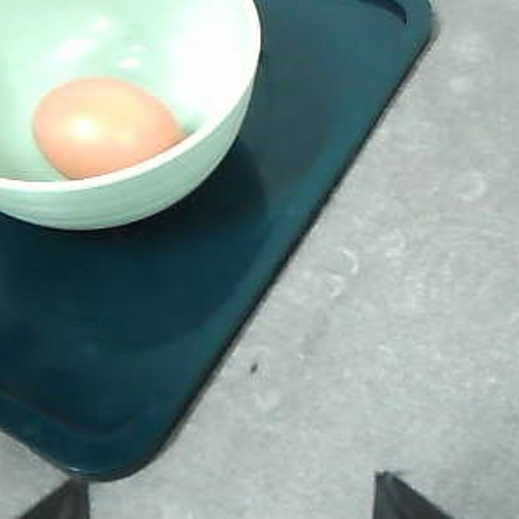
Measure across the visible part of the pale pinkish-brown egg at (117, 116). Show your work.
Actual span ≈ 5.0 cm
Edge pixels: (40, 147), (160, 100)
Apparent span = √((160 − 40)² + (147 − 100)²) = 129 px
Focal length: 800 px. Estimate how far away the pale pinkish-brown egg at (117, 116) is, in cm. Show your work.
Distance = focal length × actual span / apparent span = 800 × 5.0 / 129 = 31.0 cm
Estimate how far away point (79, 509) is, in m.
0.115
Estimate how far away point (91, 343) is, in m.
0.299
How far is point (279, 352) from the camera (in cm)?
29.6
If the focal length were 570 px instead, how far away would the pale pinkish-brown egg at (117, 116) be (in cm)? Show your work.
Distance = focal length × actual span / apparent span = 570 × 5.0 / 129 = 22.1 cm
